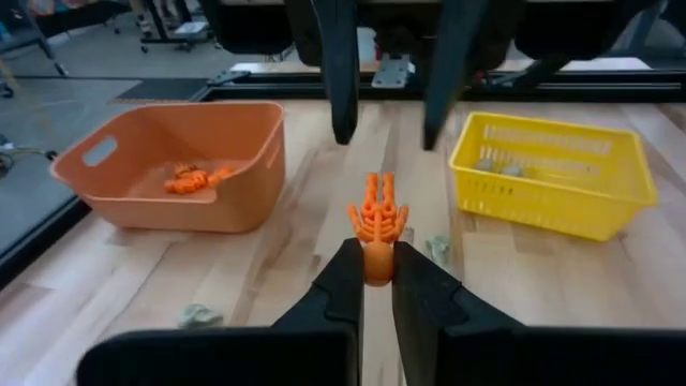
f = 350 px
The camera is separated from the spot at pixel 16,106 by 115.7in.
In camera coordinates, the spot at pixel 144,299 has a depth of 11.4in.
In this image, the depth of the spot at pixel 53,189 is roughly 76.8in.
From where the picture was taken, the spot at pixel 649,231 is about 11.8in away.
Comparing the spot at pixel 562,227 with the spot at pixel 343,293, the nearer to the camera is the spot at pixel 343,293.
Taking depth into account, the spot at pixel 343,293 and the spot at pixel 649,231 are 13.8in apart.
